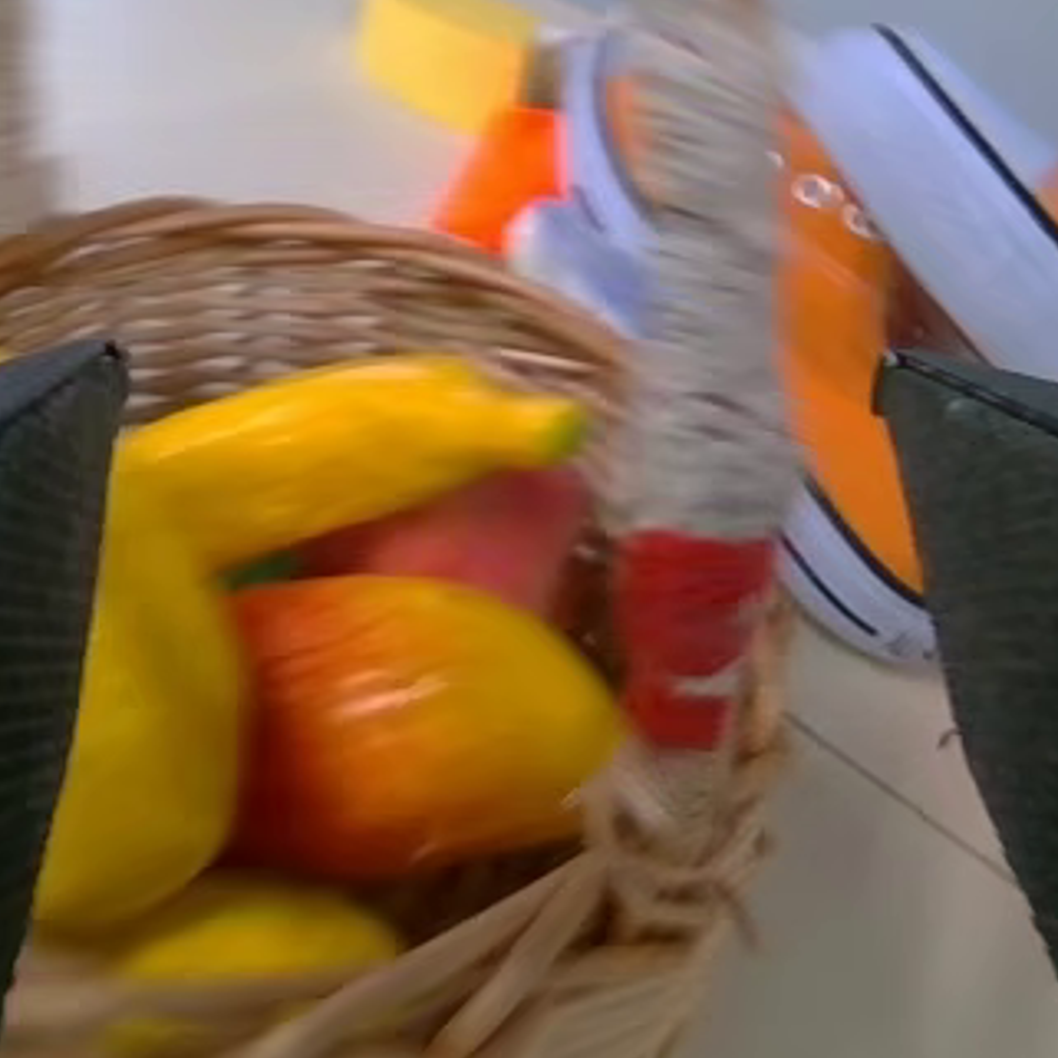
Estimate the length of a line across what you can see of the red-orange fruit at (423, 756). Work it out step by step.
Actual size ≈ 4.7 cm
Endpoints: (422, 876), (426, 582)
Size in pixels = √((426 - 422)² + (876 - 582)²) = 294 px
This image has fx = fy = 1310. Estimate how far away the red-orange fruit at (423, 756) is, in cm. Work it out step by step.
Distance = focal length · actual size / size in pixels = 1310 · 4.7 / 294 = 20.9 cm
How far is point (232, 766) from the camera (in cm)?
19.9
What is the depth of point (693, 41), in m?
0.130
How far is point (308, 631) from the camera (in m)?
0.221
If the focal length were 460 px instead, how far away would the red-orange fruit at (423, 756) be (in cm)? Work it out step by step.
Distance = focal length · actual size / size in pixels = 460 · 4.7 / 294 = 7.4 cm
